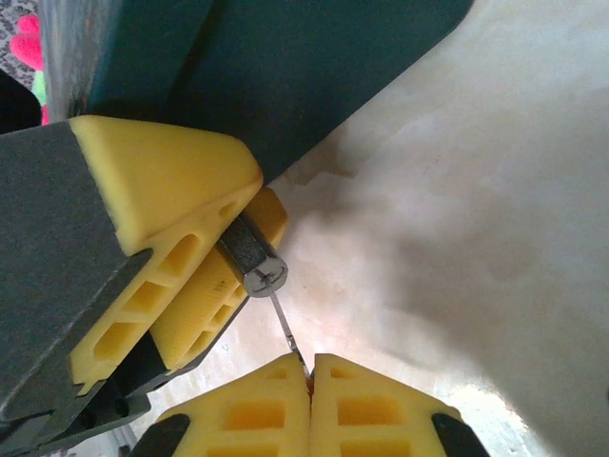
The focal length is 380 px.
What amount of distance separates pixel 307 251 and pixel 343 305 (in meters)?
0.026

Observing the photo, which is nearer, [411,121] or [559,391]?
[559,391]

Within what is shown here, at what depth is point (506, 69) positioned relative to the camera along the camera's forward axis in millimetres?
84

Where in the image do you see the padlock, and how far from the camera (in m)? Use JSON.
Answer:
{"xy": [254, 264], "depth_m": 0.092}

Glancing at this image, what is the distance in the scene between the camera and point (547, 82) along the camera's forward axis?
0.077 metres

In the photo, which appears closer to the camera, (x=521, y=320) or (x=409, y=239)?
(x=521, y=320)

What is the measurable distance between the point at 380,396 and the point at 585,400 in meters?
0.043

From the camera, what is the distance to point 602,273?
72 millimetres

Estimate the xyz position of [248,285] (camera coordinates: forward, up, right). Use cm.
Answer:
(9.4, -1.3, -1.4)

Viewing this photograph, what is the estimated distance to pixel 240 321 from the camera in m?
0.194

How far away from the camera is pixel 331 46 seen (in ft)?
0.286

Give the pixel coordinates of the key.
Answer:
(286, 329)

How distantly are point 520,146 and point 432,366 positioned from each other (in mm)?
62

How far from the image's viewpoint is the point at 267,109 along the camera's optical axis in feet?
0.336

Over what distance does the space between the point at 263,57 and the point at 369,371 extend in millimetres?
73

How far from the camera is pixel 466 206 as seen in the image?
9.3 cm

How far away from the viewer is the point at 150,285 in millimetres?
73

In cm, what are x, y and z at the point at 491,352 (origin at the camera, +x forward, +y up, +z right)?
(9.0, -2.9, 4.5)

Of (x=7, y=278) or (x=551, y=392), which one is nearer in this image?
(x=7, y=278)
